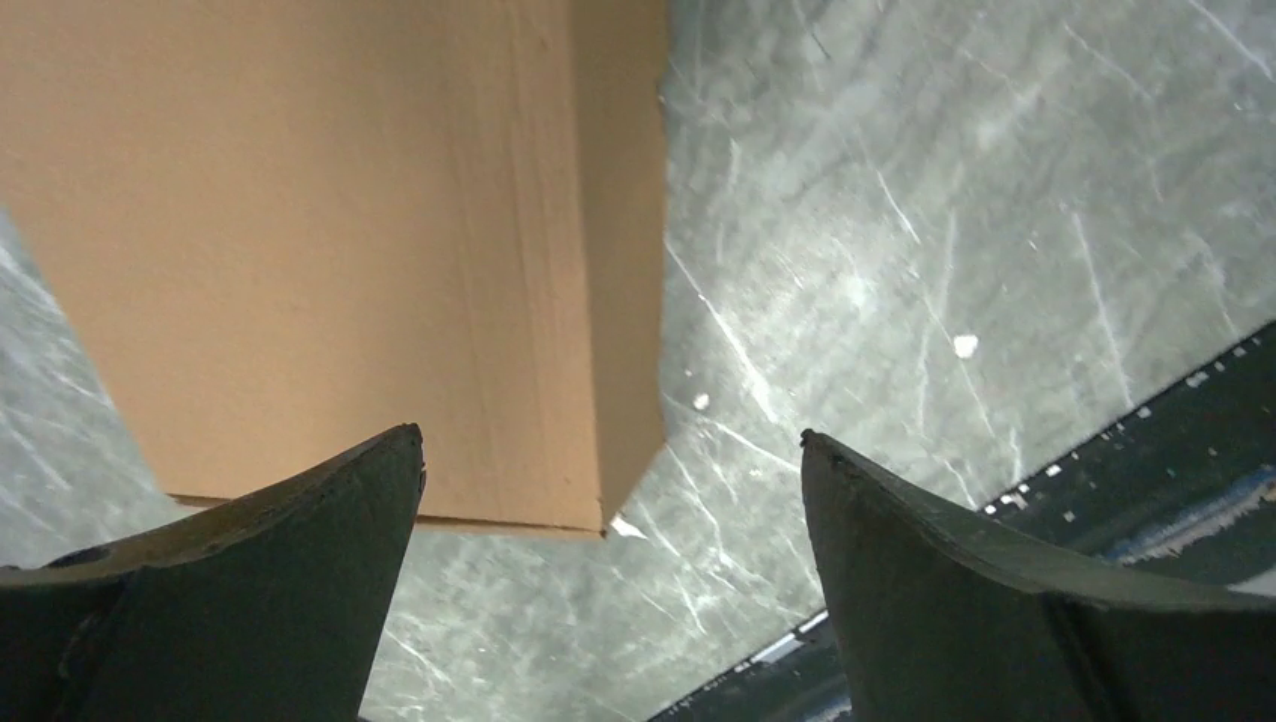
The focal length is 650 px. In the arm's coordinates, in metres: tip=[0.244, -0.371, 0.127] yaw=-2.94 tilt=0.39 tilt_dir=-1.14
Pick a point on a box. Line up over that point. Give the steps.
Box: at (334, 187)
Spot straight below the gripper: (644, 290)
Error right in the picture ~ -0.083 m
Error up in the picture ~ 0.043 m
Picture right, in the arm's axes = (cos(yaw), sin(yaw)) = (cos(-2.94), sin(-2.94)) = (-0.980, -0.200)
Picture up, in the arm's axes = (-sin(yaw), cos(yaw)) = (0.200, -0.980)
Move = error right * picture right + error up * picture up = -0.083 * (-0.980, -0.200) + 0.043 * (0.200, -0.980) = (0.090, -0.026) m
New position = tip + move = (0.244, -0.371) + (0.090, -0.026) = (0.334, -0.397) m
Distance to move = sqrt(0.090**2 + (-0.026)**2) = 0.094 m
Already lined up (within 0.02 m)? 0.094 >= 0.02, so no
